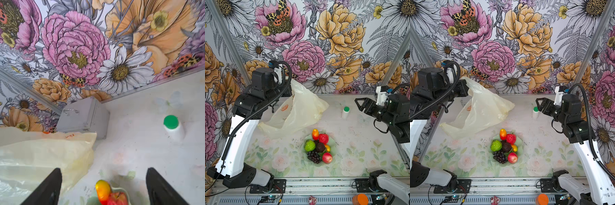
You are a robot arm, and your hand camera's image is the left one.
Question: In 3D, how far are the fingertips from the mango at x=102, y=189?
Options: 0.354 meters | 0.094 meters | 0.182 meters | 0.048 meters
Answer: 0.354 meters

